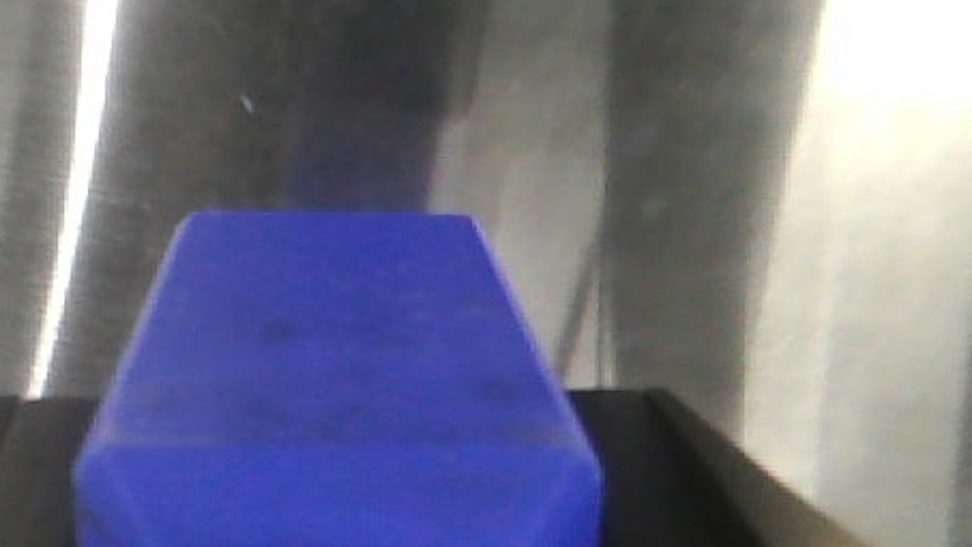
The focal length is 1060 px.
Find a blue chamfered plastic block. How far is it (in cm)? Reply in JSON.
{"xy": [340, 470], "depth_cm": 8.1}
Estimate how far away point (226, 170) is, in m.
0.22
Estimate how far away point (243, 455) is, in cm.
8.2
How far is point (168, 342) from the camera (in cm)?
10.0
